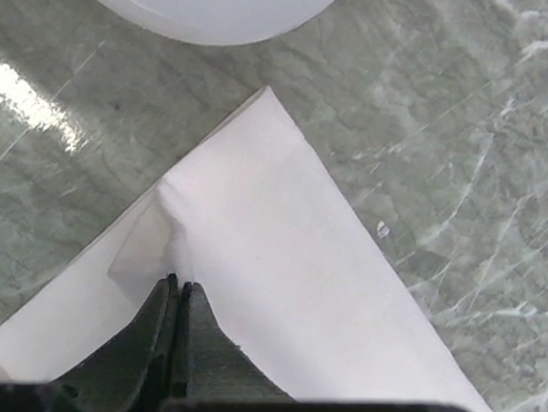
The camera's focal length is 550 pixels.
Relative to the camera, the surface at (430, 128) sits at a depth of 25.8 centimeters.
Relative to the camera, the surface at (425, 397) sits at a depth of 27.0 centimeters.
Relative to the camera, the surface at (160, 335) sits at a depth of 10.0 centimeters.
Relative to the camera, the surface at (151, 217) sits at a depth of 20.5 centimeters.
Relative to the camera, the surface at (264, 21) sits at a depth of 10.6 centimeters.
